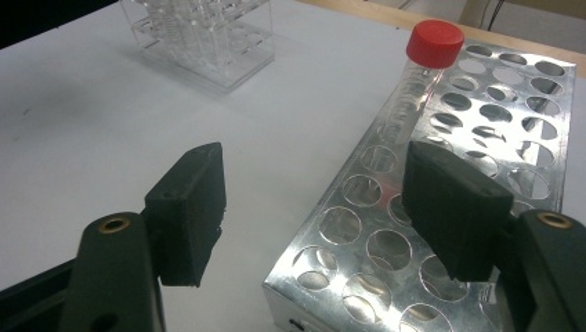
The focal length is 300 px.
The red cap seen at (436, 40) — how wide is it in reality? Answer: 1.9 cm
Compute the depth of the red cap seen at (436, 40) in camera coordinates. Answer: 12.0 cm
